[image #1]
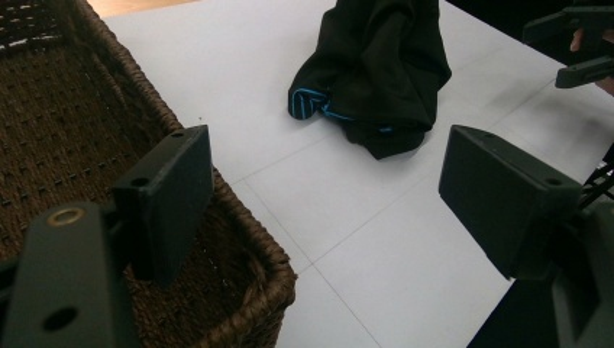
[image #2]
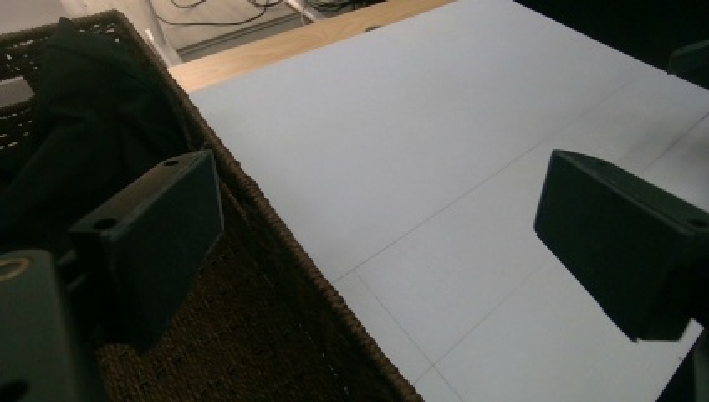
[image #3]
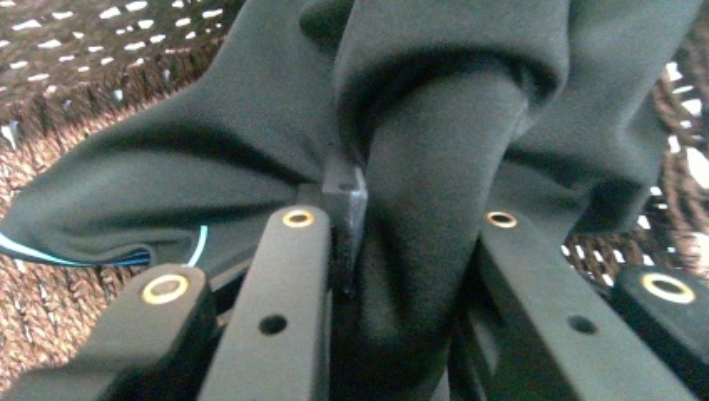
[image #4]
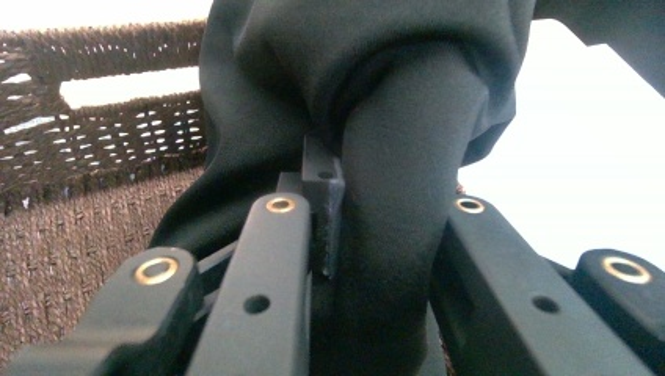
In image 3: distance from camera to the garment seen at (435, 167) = 7.5cm
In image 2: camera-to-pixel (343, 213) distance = 32.5cm
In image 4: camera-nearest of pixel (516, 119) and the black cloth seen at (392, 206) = The black cloth seen at (392, 206)
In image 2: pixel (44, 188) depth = 23.2cm
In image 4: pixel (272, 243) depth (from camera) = 6.8cm
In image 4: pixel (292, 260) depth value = 6.3cm
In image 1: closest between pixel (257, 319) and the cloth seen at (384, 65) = Pixel (257, 319)
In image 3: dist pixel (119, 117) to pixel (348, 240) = 12.4cm
